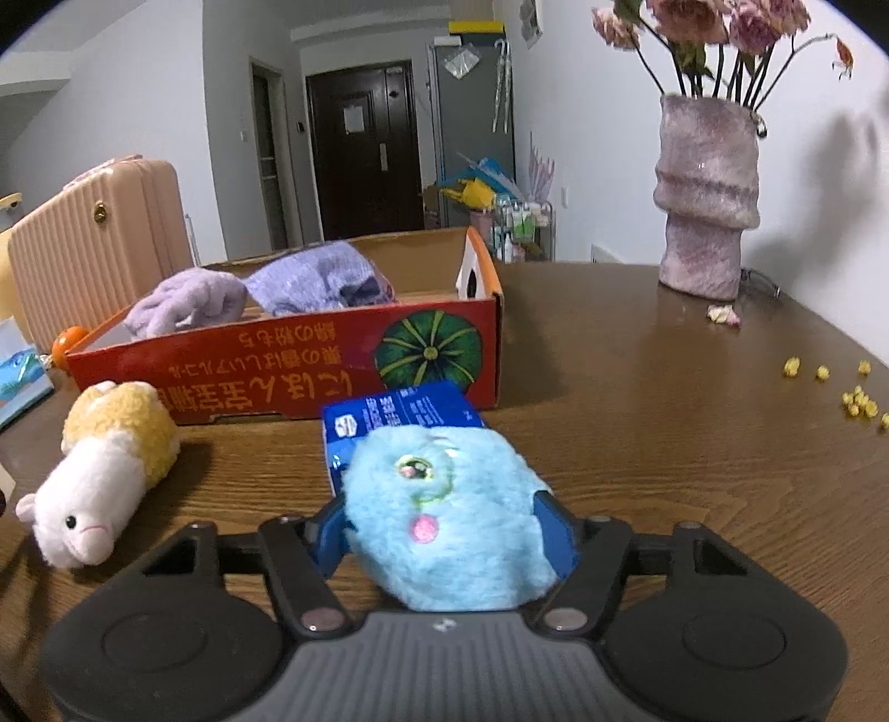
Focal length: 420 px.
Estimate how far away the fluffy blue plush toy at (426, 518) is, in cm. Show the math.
Real size ≈ 5.8 cm
Edges: (351, 521), (533, 514)
Apparent size = sqrt((533 - 351)^2 + (521 - 514)^2) = 182 px
Depth = focal length * real size / apparent size = 420 * 5.8 / 182 = 13.4 cm
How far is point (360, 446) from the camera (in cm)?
14.8
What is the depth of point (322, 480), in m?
0.20
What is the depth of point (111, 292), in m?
0.39
